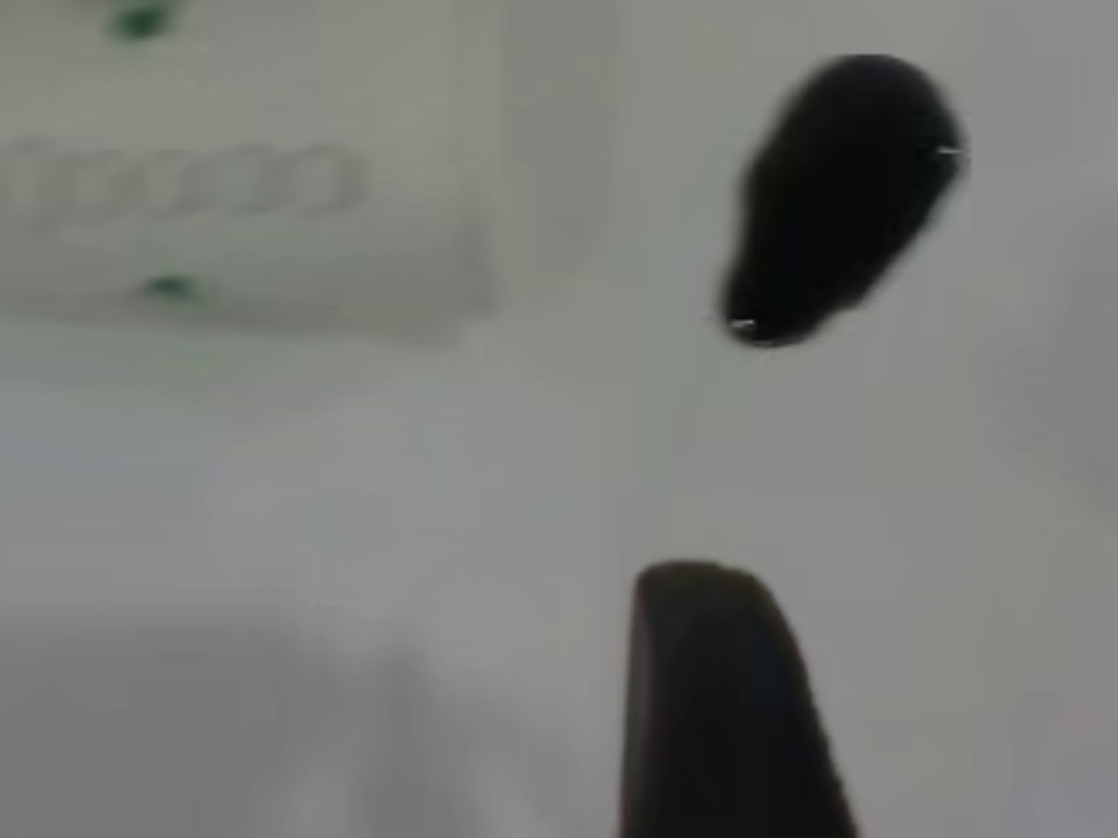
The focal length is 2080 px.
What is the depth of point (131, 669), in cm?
42.8
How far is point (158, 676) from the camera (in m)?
0.428
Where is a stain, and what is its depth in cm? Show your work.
Position in the image: (836, 202)
Edges: (748, 346), (915, 69)
Span in the image = √((915 - 748)² + (346 - 69)²) = 323 px
Actual span ≈ 7.5 cm
Distance = focal length · actual span / span in the image = 2080 · 7.5 / 323 = 48.3 cm
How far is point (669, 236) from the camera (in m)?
0.455
